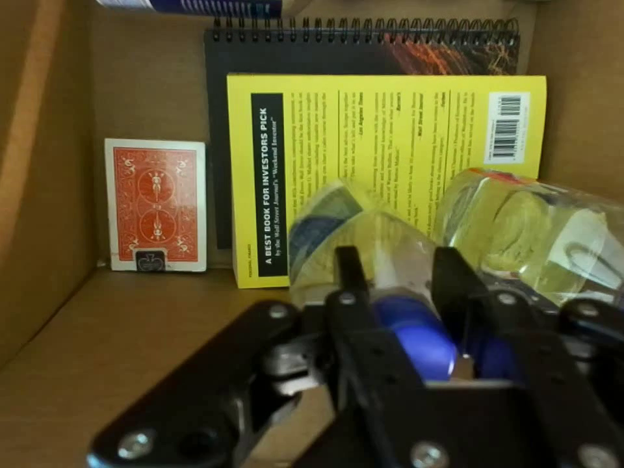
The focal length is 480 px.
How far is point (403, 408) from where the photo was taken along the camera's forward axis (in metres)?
0.08

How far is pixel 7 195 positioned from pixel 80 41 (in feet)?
0.43

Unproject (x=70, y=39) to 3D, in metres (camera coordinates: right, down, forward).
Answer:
(-0.143, -0.115, 0.283)

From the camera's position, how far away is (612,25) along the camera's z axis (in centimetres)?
27.2

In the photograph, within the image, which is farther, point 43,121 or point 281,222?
point 281,222

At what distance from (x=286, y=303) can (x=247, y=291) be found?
201mm

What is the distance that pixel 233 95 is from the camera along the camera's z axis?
0.961ft

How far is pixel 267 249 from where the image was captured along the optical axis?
0.32 m

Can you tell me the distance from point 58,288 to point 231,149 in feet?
0.42

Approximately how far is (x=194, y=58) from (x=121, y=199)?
10.7 cm

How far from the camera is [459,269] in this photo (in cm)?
15.0

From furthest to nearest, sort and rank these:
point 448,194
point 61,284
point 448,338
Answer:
point 448,194, point 61,284, point 448,338

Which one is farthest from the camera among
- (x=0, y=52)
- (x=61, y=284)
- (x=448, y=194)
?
(x=448, y=194)

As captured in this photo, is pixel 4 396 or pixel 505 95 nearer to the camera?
pixel 4 396

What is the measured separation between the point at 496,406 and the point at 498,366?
2.1 centimetres

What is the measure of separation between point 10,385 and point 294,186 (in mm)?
185

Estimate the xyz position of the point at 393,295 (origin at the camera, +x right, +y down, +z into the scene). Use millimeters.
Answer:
(27, 20, 158)

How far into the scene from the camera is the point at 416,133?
1.019ft

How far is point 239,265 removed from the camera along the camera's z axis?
317mm

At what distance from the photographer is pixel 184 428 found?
0.273 ft

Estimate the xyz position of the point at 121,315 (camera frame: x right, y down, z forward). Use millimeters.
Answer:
(-106, 45, 266)

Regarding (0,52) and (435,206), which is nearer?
(0,52)

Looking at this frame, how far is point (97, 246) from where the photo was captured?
333 mm
